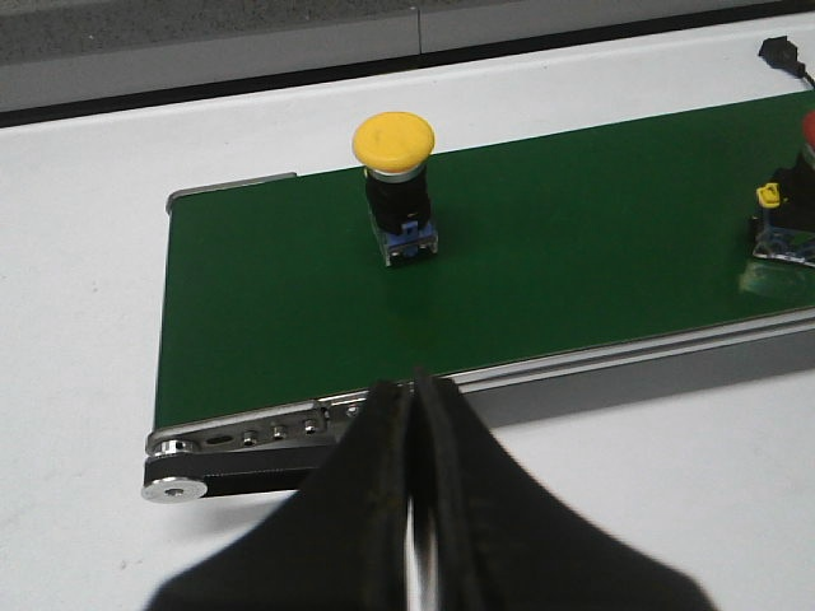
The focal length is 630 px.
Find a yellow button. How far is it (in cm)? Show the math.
Location: (395, 140)
Endpoints: (353, 142), (433, 142)
Span in pixels = 433 − 353 = 80 px
True span ≈ 3.6 cm
Depth = focal length × true span ÷ span in pixels = 630 × 3.6 ÷ 80 = 28.4 cm
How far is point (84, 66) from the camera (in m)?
0.510
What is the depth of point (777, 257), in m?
0.320
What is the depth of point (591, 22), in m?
0.552
